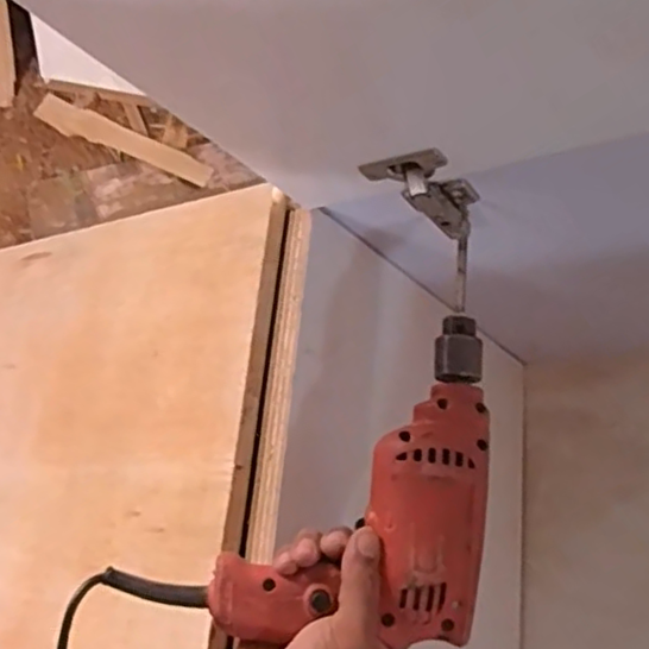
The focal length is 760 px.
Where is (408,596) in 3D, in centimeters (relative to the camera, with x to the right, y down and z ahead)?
(5.1, 16.7, 47.4)

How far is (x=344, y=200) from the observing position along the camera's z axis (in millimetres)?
585

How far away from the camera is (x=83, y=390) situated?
0.66 m

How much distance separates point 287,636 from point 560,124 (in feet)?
1.15

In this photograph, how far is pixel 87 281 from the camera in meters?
0.72

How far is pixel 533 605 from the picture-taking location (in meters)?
0.87

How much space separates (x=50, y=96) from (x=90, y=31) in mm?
1320

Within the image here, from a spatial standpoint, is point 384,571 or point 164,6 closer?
point 164,6

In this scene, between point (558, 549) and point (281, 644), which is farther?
point (558, 549)

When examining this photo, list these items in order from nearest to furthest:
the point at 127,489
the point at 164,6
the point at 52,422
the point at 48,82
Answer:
the point at 164,6 < the point at 127,489 < the point at 52,422 < the point at 48,82

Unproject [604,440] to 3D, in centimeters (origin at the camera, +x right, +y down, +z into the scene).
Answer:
(31.9, 13.2, 88.3)

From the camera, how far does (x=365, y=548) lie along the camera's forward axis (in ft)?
1.55

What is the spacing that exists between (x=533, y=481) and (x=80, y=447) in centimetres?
53.7

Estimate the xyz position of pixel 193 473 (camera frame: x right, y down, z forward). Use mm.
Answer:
(-97, 110, 561)

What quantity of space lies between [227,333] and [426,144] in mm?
206

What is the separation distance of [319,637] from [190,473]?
0.538 feet

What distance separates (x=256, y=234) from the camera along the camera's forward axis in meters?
0.60

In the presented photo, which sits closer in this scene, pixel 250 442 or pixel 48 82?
pixel 250 442

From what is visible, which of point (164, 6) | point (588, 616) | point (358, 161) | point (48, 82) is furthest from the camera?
point (48, 82)

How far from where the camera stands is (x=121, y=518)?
587 mm

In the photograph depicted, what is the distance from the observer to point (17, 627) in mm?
617

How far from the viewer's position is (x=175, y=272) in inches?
25.26

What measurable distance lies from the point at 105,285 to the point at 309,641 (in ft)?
1.26
